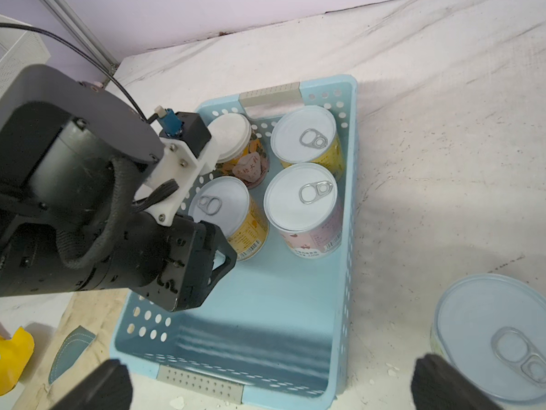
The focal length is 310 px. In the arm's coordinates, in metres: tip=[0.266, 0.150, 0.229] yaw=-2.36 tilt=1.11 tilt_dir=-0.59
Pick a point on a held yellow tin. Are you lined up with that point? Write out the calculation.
Held yellow tin: at (252, 229)
Going straight down, the gripper lands at: (365, 408)
Error right in the image ≈ -0.090 m
Error up in the image ≈ 0.156 m
Image right, in the arm's axes = (cos(yaw), sin(yaw)) = (cos(-2.36), sin(-2.36)) = (-0.710, -0.704)
Image up, in the arm's axes = (-sin(yaw), cos(yaw)) = (0.704, -0.710)
Move = error right × image right + error up × image up = -0.090 × (-0.710, -0.704) + 0.156 × (0.704, -0.710) = (0.174, -0.047) m
Goal = tip + move = (0.266, 0.150) + (0.174, -0.047) = (0.440, 0.103) m
Length of the move = √(0.174² + (-0.047)²) = 0.180 m
Lined up (within 0.02 m)? 0.180 ≥ 0.02, so no
